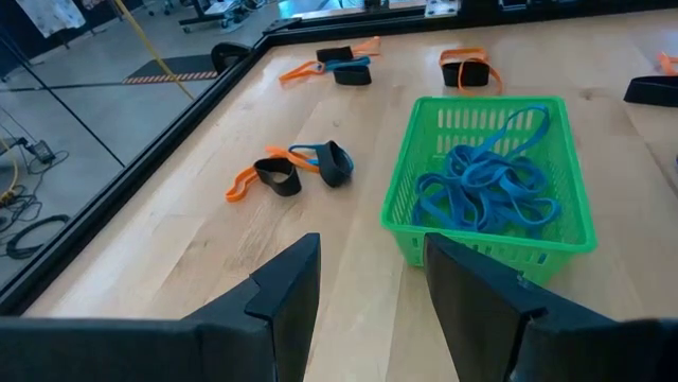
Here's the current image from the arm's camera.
What about the green basket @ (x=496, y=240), within 0.2 metres of the jaw tips? Reply YES or NO.
Answer:
YES.
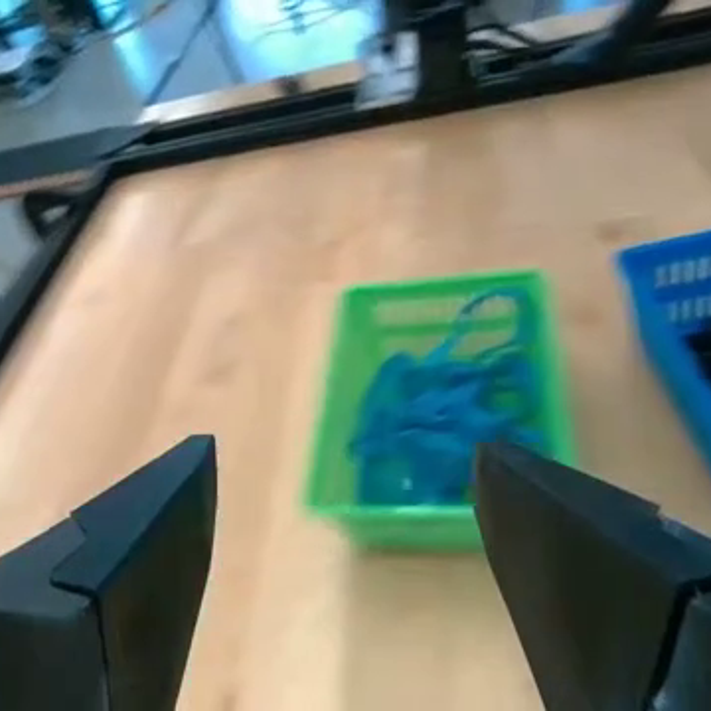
What about the green basket @ (x=447, y=403), within 0.1 metres of the jaw tips? Reply YES or NO.
Answer:
NO.
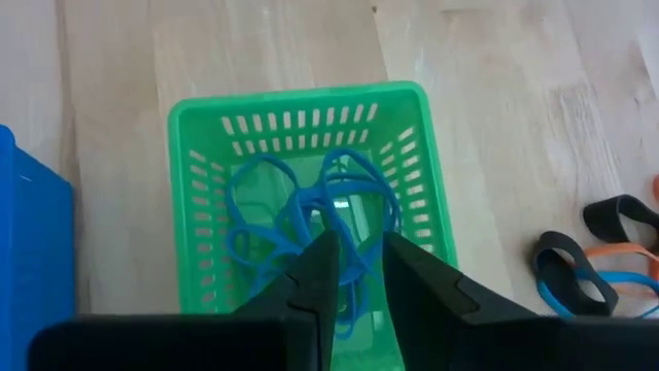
What about the green basket @ (x=196, y=186), within 0.06 metres of the jaw tips? Reply YES or NO.
Answer:
NO.
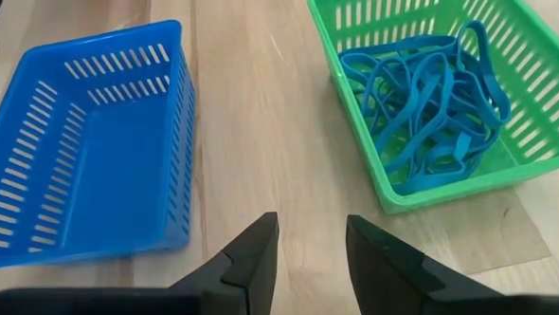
What about the blue basket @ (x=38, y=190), within 0.38 metres of the jaw tips? Reply YES or NO.
Answer:
YES.
